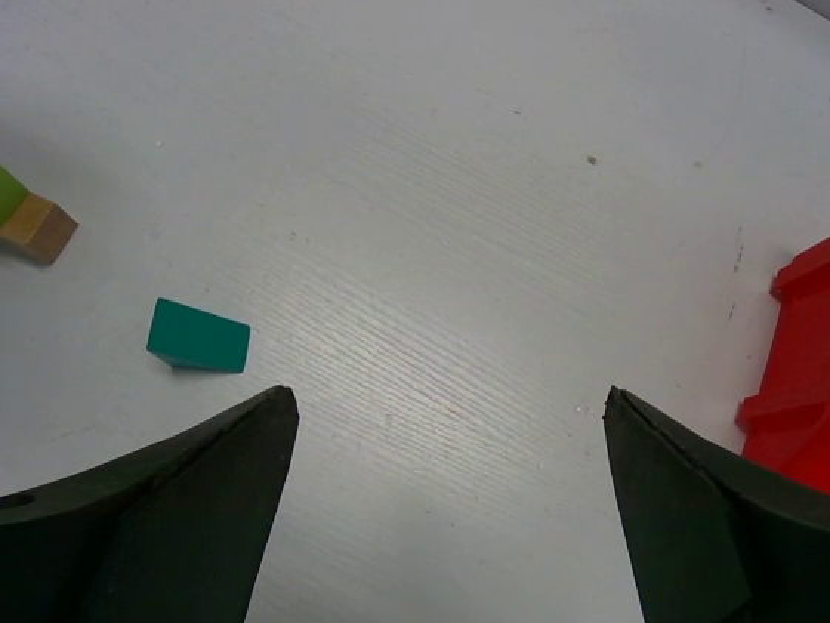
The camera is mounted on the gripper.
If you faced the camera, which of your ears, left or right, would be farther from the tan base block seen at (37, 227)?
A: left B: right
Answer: A
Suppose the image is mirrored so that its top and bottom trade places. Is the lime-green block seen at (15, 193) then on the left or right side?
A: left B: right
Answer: A
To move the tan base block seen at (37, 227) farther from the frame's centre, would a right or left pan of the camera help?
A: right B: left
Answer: A
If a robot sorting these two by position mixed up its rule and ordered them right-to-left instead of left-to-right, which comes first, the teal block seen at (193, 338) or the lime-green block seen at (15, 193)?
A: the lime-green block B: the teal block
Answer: B
